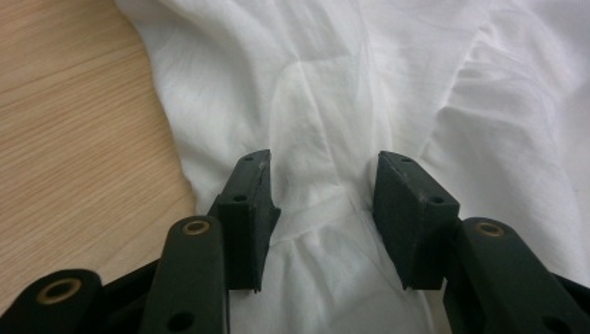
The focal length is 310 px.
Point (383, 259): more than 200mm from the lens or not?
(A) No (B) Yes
(A)
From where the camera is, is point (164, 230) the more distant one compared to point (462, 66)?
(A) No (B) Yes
(A)
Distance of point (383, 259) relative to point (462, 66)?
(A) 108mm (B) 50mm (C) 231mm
(A)
